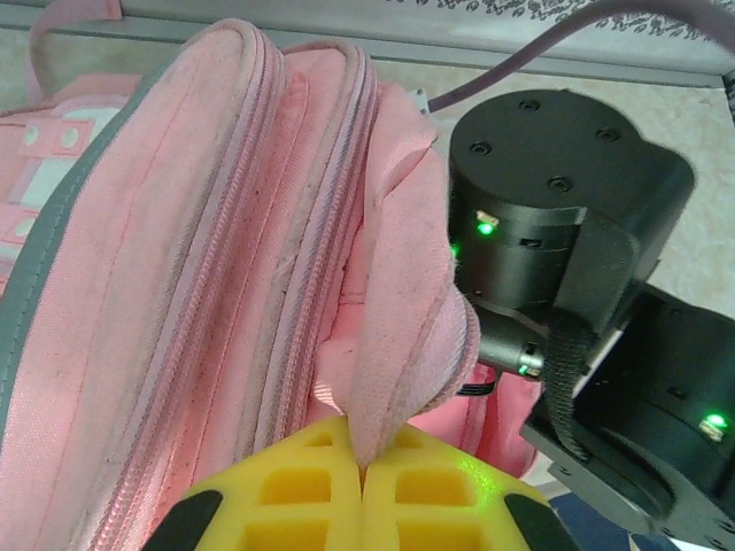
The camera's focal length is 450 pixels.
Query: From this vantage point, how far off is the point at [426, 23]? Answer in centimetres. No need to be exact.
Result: That's 51 centimetres.
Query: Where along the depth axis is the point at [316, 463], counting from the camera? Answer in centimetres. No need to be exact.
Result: 7 centimetres.
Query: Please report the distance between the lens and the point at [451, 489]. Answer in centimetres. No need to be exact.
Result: I'd estimate 7 centimetres.
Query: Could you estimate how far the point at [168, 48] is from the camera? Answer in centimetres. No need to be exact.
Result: Around 43 centimetres.
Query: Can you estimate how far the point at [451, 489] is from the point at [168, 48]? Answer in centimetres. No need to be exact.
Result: roughly 49 centimetres
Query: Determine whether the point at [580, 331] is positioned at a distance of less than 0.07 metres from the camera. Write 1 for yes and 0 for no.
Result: 0
